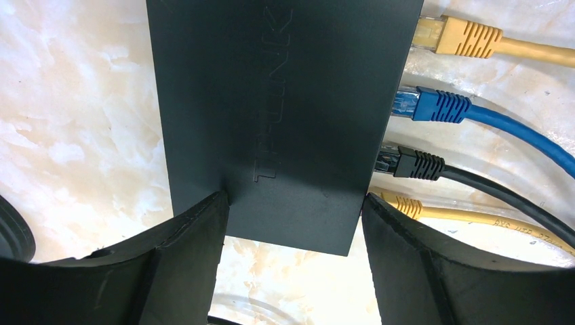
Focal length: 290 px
(1) Ranking the spot at pixel x=271, y=218 and the spot at pixel x=348, y=17 by distance from the camera, which comes out farther?
(A) the spot at pixel x=348, y=17 (B) the spot at pixel x=271, y=218
Solution: B
(2) Which is nearer in depth, the spot at pixel x=274, y=267 or the spot at pixel x=321, y=61?
(A) the spot at pixel x=321, y=61 (B) the spot at pixel x=274, y=267
Solution: A
(3) Determine the additional camera distance of the spot at pixel x=129, y=196 over the spot at pixel x=420, y=187.
(A) 0.032 meters (B) 0.056 meters
Solution: A
(4) How far does the camera sit from the spot at pixel x=27, y=172?
(A) 0.333 meters (B) 0.195 meters (C) 0.569 meters
Solution: B
